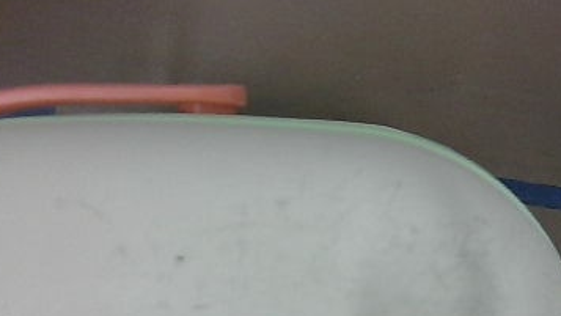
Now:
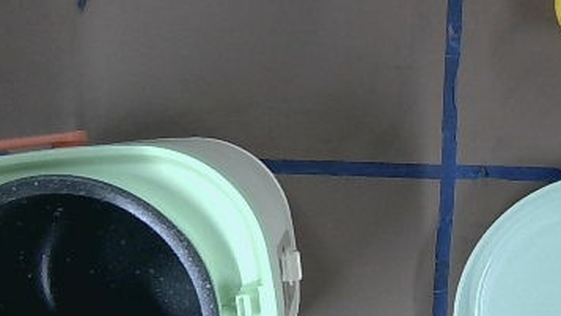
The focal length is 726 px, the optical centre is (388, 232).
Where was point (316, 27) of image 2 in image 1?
out of view
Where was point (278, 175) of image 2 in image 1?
hidden
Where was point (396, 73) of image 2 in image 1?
out of view
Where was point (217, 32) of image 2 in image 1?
out of view
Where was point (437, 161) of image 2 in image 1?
out of view
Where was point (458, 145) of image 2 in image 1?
out of view
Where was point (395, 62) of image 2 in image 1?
out of view
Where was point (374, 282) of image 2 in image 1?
out of view
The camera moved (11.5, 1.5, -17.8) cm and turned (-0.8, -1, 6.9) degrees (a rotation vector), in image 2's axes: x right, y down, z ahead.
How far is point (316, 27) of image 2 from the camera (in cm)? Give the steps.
Same point in image 1: out of view, so can't triangulate
Depth ≈ 48.6 cm
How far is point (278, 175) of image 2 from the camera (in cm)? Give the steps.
Same point in image 1: hidden, so can't triangulate
Depth ≈ 50.4 cm
